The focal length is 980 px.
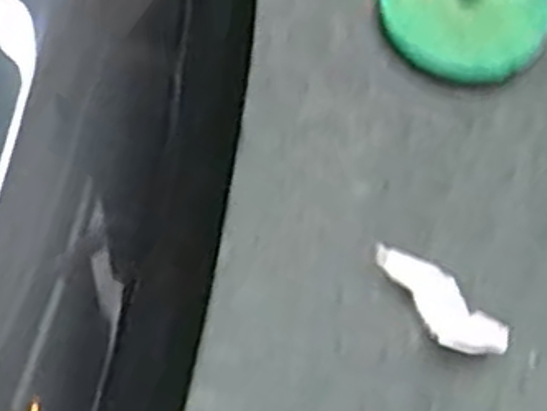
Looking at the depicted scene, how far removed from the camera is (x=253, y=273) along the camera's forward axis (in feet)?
1.682

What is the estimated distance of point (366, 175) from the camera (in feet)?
1.765

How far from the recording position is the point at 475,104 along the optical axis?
55.6 centimetres

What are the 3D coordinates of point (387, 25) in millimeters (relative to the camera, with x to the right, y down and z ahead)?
(65, -104, 570)

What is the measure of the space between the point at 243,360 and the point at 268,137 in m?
0.130

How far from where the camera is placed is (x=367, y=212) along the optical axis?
0.531m

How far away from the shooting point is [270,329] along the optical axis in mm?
508

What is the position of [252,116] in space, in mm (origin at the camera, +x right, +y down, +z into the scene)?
(-12, -51, 561)

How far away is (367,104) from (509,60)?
83mm

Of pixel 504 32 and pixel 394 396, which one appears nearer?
pixel 394 396

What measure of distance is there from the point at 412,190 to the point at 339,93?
72 mm

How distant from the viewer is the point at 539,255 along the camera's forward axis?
20.83 inches

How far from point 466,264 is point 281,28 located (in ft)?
0.595

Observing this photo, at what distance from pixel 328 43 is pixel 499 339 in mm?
195

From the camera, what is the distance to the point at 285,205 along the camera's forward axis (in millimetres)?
536

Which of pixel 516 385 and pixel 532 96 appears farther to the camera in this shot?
pixel 532 96

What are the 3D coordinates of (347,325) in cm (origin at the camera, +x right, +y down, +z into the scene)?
(3.8, 6.2, 51.2)

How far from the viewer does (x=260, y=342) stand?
1.660ft

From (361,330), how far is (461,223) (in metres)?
0.081

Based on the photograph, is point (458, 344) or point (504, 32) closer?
point (458, 344)

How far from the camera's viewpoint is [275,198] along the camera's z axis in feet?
1.770
